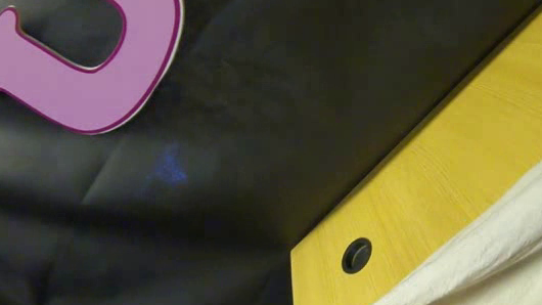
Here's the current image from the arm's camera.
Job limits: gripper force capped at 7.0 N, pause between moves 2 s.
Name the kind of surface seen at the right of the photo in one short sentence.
It is a yellowish surface with a wood-grain look.
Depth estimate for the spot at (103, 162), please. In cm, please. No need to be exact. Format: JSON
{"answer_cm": 45}
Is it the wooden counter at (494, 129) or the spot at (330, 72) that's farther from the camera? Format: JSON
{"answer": "spot at (330, 72)"}
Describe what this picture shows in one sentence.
A tilted close-up shows a black sheet-like surface with a blue smudge, part of a curved pink shape with a darker border, and a yellowish wood-grain panel with a round black fitting beside some white fabric.
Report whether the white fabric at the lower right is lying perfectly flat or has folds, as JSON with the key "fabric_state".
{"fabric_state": "has folds"}
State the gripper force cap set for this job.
7.0 N
